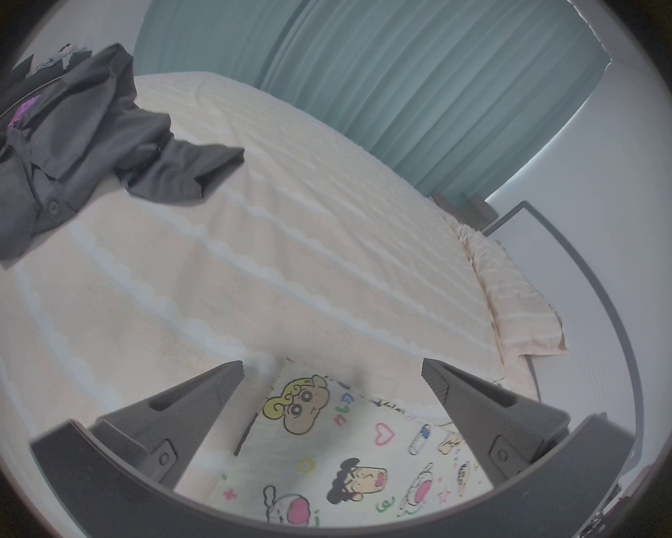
**Question:** checking depth order, the surface at <194, 142> or the surface at <217, 133> nearer the camera?
**Answer:** surface at <194, 142>

**Question:** Find the distance between the surface at <492, 315> and the camera. (Unit: cm) Leave out the unit.
**Answer:** 49.2

**Question:** In three-dimensional space, how far apart are the surface at <311, 164> and the surface at <194, 142>, in cm? Leave out the unit.
**Answer:** 24.5

**Question:** is the camera less than 70 centimeters away from the surface at <311, 164>
**Answer:** Yep

**Question:** Is the surface at <271, 405> less than 20 centimeters out from the lens?
**Answer:** Yep

